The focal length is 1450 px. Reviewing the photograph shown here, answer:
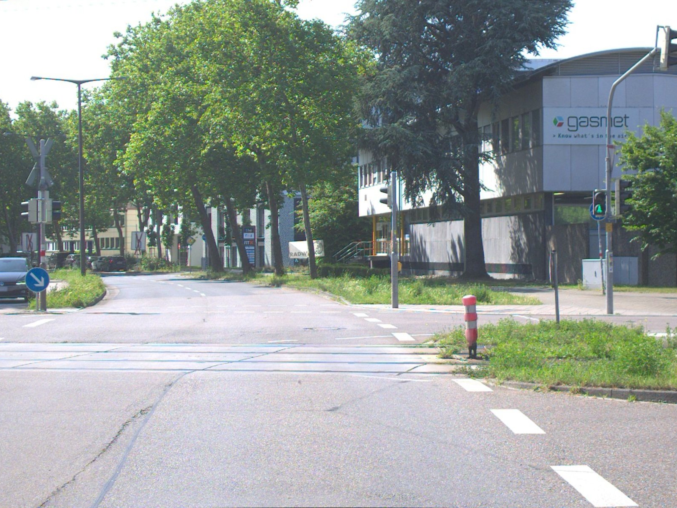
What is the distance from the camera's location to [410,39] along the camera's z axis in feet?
199

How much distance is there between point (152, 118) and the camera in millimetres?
78439

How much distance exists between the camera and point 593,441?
11.0 meters

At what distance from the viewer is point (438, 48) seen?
60.6 m

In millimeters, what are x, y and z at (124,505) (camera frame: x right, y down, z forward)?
(-1259, 1466, 8505)

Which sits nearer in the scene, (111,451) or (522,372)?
(111,451)

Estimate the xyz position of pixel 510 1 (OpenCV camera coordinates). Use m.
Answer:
(6.82, -9.91, 57.51)

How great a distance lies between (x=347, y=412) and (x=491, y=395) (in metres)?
1.88

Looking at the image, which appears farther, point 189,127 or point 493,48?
point 189,127

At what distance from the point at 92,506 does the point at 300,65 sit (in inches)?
1824

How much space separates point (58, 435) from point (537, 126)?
52884 millimetres

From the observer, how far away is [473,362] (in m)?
18.9

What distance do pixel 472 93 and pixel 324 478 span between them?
161 feet

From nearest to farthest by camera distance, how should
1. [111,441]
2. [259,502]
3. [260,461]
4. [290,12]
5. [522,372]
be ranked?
[259,502] → [260,461] → [111,441] → [522,372] → [290,12]

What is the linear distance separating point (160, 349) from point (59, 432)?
10.2 m

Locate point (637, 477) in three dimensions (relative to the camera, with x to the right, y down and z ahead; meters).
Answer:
(1.93, 1.43, 9.39)

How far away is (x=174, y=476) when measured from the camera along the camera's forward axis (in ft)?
31.5

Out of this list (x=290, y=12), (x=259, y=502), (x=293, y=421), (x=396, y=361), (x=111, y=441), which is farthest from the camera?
(x=290, y=12)

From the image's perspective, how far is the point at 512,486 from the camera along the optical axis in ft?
30.2

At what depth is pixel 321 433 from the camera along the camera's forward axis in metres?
11.5

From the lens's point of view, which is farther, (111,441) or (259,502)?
(111,441)

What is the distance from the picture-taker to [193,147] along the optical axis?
7702 centimetres

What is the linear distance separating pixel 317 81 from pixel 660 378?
147 feet
